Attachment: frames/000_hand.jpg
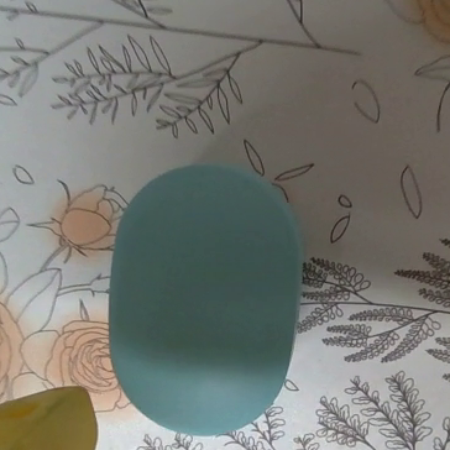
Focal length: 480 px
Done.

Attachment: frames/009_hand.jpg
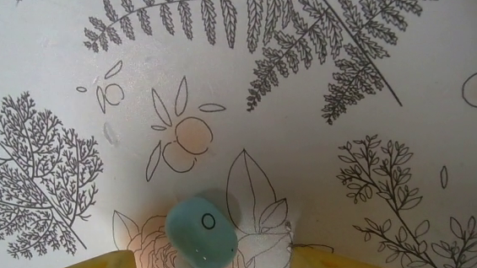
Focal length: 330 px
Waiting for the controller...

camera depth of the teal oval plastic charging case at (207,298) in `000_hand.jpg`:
9 centimetres
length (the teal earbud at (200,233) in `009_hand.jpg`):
2 centimetres
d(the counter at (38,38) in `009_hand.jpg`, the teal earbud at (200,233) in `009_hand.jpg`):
7 centimetres
